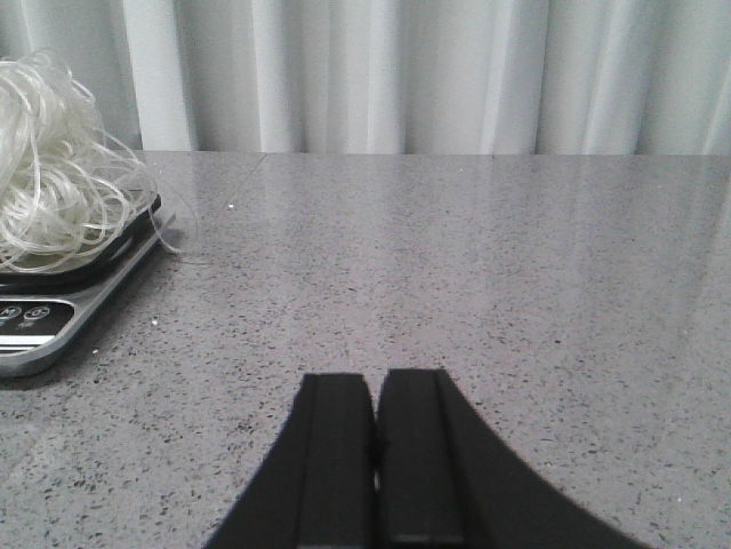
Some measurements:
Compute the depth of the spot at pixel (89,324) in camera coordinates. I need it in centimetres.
Roughly 32.0 centimetres from the viewpoint.
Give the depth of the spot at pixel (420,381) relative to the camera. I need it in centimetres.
Looks like 10.3 centimetres.
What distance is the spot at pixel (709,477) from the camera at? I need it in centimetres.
Somewhere near 22.4 centimetres.
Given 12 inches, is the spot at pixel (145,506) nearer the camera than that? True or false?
true
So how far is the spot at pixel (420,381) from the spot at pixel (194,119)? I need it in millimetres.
Around 665 millimetres.
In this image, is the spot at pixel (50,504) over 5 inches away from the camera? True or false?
true
